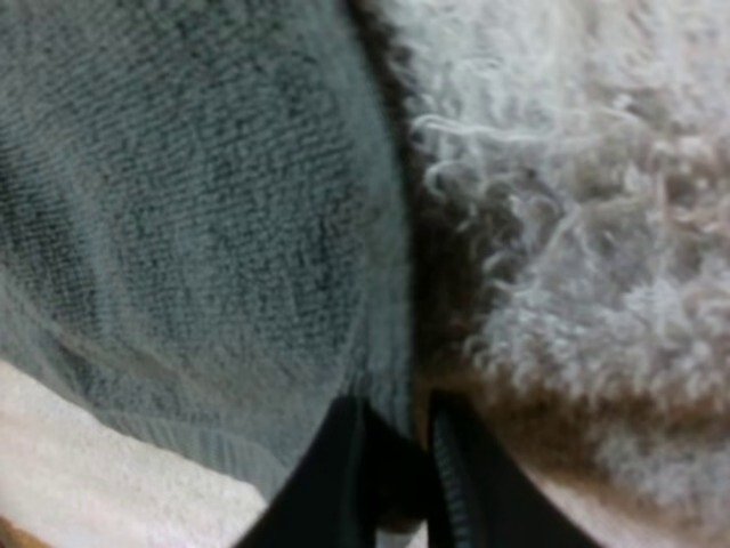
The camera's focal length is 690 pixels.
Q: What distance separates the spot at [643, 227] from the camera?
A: ~3.4 inches
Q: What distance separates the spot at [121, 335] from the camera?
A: ~7.1 inches
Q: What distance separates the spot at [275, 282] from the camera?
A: ~5.3 inches
